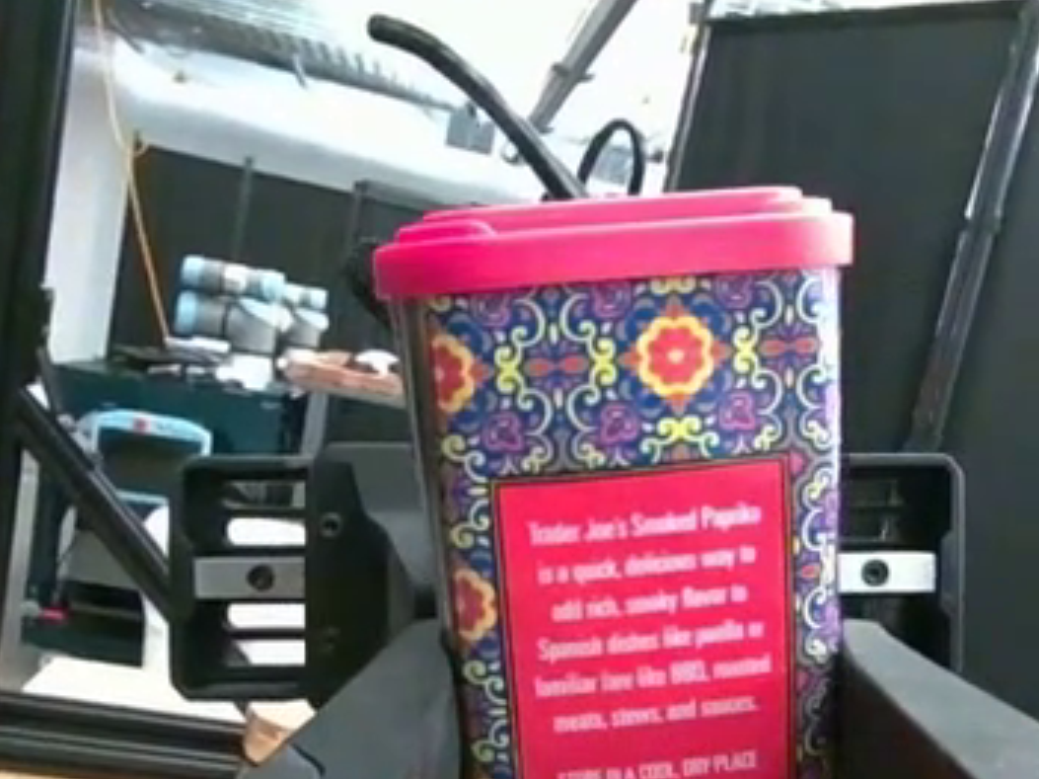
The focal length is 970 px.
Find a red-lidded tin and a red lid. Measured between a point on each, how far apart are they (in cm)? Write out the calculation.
Red-lidded tin: at (617, 321), depth ≈ 8.9 cm
Red lid: at (750, 229), depth ≈ 8.9 cm
Difference across the image ≈ 1.5 cm
Depth difference = 8.9 - 8.9 = 0.0 cm
Total distance = sqrt(difference across the image^2 + depth difference^2) = sqrt(1.5^2 + 0.0^2) = 1.5 cm
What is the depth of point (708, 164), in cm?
153.3
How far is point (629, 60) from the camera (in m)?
3.40
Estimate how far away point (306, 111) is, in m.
4.11
